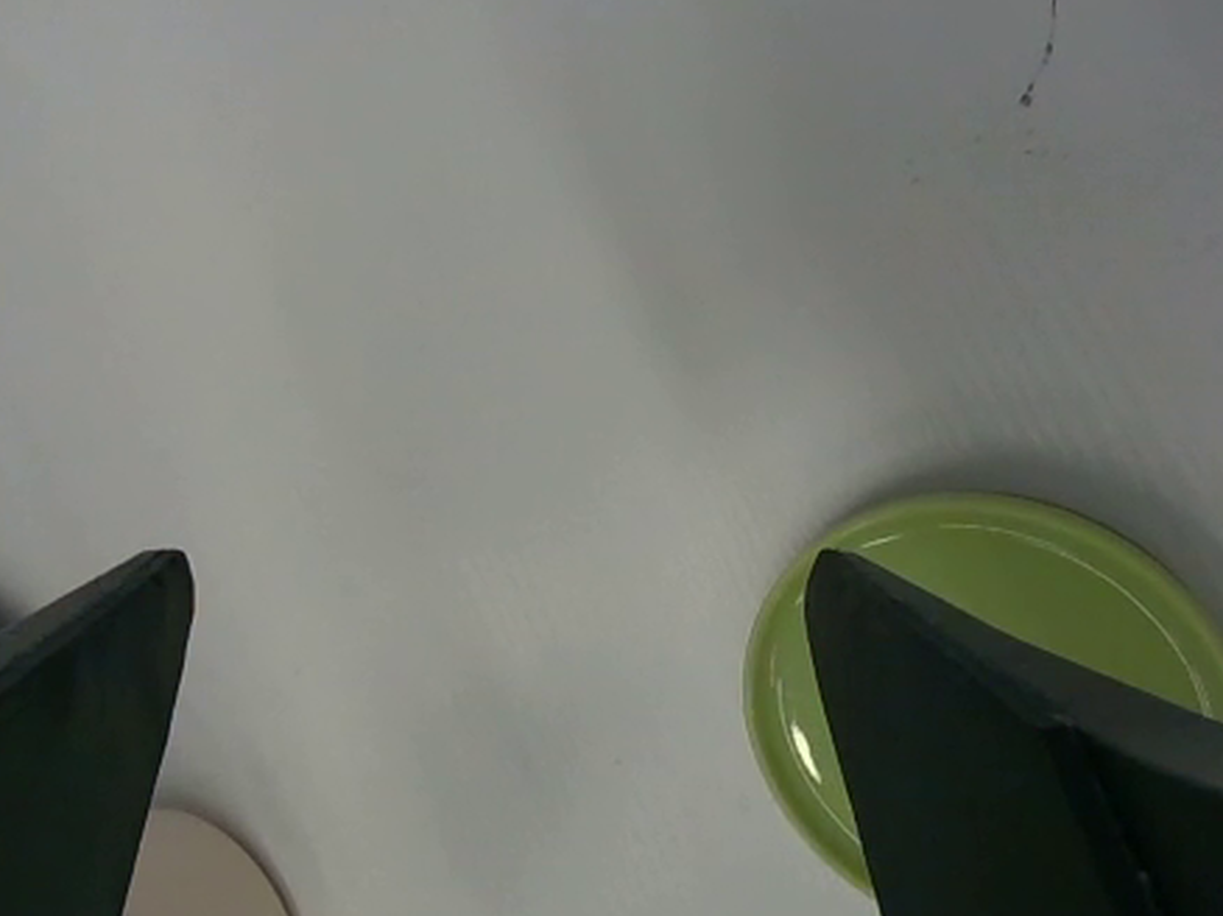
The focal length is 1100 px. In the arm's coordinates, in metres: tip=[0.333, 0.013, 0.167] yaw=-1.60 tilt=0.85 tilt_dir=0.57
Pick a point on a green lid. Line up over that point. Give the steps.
Green lid: at (1034, 571)
Where the gripper would land: (830, 403)
Gap right in the picture ≈ 0.051 m
Gap up in the picture ≈ -0.034 m
Picture right, in the arm's axes = (cos(yaw), sin(yaw)) = (cos(-1.60), sin(-1.60)) = (-0.029, -1.000)
Picture up, in the arm's axes = (-sin(yaw), cos(yaw)) = (1.000, -0.029)
Move = gap right × picture right + gap up × picture up = 0.051 × (-0.029, -1.000) + (-0.034) × (1.000, -0.029) = (-0.035, -0.050) m
Target = tip + move = (0.333, 0.013) + (-0.035, -0.050) = (0.298, -0.037) m
Distance to move = √((-0.035)² + (-0.050)²) = 0.061 m
Lined up already (within 0.02 m)? 0.061 ≥ 0.02, so no
